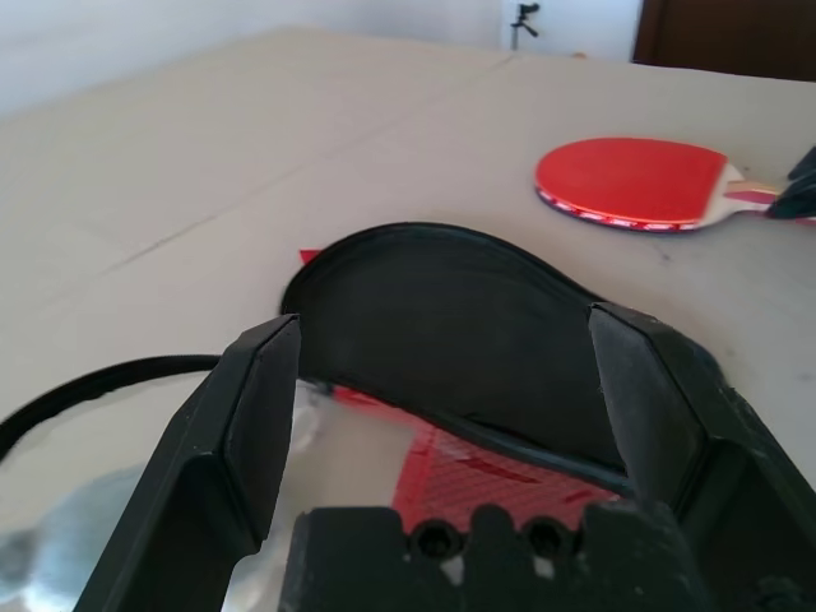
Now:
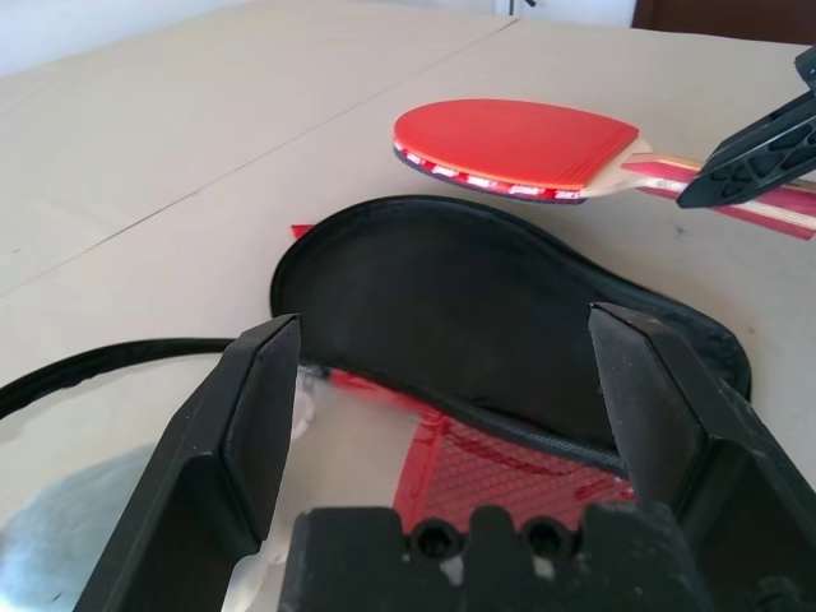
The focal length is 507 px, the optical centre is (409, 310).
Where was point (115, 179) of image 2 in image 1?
[135, 205]
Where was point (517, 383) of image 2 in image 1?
[507, 399]
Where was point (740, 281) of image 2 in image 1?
[721, 305]
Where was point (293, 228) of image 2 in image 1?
[302, 253]
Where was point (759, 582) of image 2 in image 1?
on the gripper
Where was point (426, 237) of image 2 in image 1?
[426, 262]
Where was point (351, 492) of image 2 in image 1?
[350, 499]
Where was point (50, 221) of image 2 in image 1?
[75, 244]
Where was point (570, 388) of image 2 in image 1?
[556, 405]
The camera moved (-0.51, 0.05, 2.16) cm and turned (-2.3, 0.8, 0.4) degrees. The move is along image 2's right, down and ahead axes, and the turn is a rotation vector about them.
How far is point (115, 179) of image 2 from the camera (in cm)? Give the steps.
Match in image 1: (135, 205)
Lens distortion: small
Corrected for the turn = (135, 205) rotated by (2.3, -0.8, -0.4) degrees = (122, 185)
Disparity in x = 122 - 115 = 7 px, too small to triangulate
Estimated depth: about 46.5 cm
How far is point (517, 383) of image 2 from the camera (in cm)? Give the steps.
Match in image 1: (507, 399)
Lens distortion: small
Corrected for the turn = (507, 399) rotated by (2.3, -0.8, -0.4) degrees = (500, 377)
Disparity in x = 500 - 517 = -17 px
Pixels from centre = 500 - 409 = 91 px
Depth = (focal length * move right - pixels from centre * move ahead) / disparity = (507 * (-0.51) - 91 * 2.16) / (-17) = (-258.57 - 196.56) / (-17) = -455.13 / (-17) = 26.8 cm
